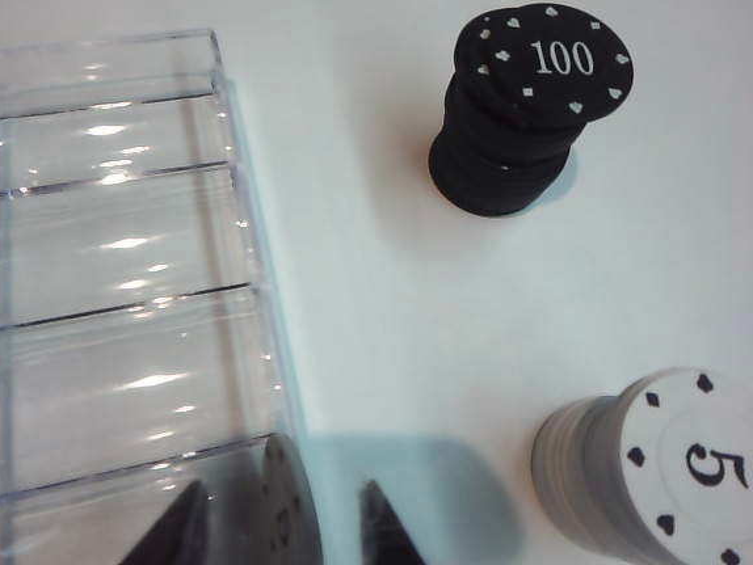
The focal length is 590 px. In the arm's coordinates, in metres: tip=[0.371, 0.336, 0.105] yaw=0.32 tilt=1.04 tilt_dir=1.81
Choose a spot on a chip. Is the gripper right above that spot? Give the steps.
Chip: at (287, 513)
Spot straight below the gripper: (277, 497)
Error right in the picture ≈ 0.002 m
Error up in the picture ≈ -0.003 m
Picture right, in the arm's axes = (cos(yaw), sin(yaw)) = (cos(0.32), sin(0.32)) = (0.949, 0.315)
Picture up, in the arm's axes = (-sin(yaw), cos(yaw)) = (-0.315, 0.949)
Move = error right × picture right + error up × picture up = 0.002 × (0.949, 0.315) + (-0.003) × (-0.315, 0.949) = (0.003, -0.002) m
Goal = tip + move = (0.371, 0.336) + (0.003, -0.002) = (0.374, 0.334) m
Length of the move = √(0.003² + (-0.002)²) = 0.004 m
Lined up (within 0.02 m)? 0.004 < 0.02, so yes
